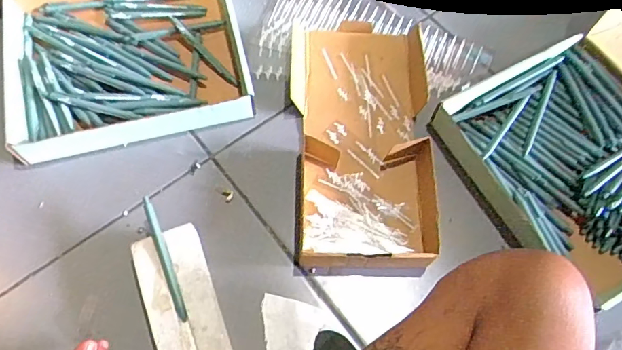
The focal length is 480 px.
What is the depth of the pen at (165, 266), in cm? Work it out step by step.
Opposite edges: (145, 197), (185, 321)
Physical size across the view ≈ 14.6 cm
Size in pixels = √((185 − 145)² + (321 − 197)²) = 130 px
Distance = focal length × physical size ÷ size in pixels = 480 × 14.6 ÷ 130 = 53.9 cm
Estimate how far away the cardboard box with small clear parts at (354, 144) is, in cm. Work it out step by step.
Opposite edges: (356, 21), (370, 268)
Physical size across the view ≈ 32.7 cm
Size in pixels = √((370 − 356)² + (268 − 21)²) = 247 px
Distance = focal length × physical size ÷ size in pixels = 480 × 32.7 ÷ 247 = 63.5 cm
